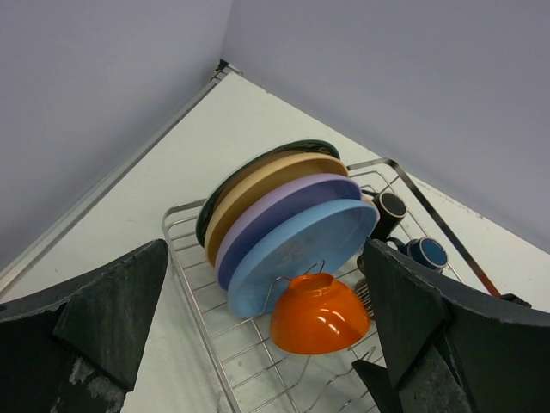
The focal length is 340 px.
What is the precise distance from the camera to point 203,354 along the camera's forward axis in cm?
39.0

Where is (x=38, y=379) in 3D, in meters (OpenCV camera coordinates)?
(-0.051, 0.036, 0.069)

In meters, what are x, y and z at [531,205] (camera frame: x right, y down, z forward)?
(0.556, -0.009, 0.733)

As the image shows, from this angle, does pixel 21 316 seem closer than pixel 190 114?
Yes

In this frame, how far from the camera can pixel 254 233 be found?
0.326 meters

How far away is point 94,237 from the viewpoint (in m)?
0.422

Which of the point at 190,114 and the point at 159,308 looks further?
the point at 190,114

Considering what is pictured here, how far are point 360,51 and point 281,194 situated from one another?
46.2 centimetres

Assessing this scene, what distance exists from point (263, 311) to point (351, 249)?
13.8 cm

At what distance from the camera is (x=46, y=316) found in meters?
0.072

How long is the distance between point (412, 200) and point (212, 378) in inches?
20.57

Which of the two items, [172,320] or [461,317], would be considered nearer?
[461,317]

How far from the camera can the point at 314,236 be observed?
1.290 ft

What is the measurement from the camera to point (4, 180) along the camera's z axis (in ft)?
1.113

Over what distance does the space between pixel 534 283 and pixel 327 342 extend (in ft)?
1.968

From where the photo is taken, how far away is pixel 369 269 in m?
0.140

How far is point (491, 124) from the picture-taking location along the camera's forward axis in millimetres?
646

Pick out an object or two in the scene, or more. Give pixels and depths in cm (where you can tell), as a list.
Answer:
- lavender plate [275, 211]: 31.9 cm
- blue-lined mug [425, 252]: 47.4 cm
- black mug [388, 206]: 50.1 cm
- yellow plate [258, 181]: 31.9 cm
- silver wire dish rack [193, 284]
